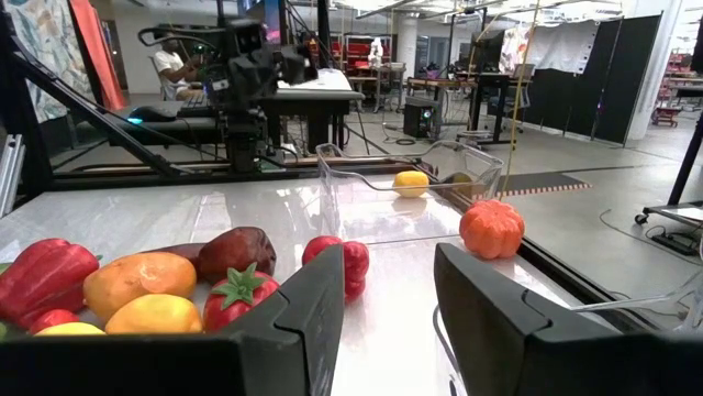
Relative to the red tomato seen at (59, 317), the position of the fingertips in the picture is higher.
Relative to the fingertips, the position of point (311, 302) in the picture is lower.
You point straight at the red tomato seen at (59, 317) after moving 10.1in to the left and 5.4in down.
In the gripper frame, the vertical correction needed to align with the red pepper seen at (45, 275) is 4.4in down.
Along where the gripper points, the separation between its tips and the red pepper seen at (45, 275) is 6.6in.
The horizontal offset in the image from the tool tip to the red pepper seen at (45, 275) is 11.0in to the left.
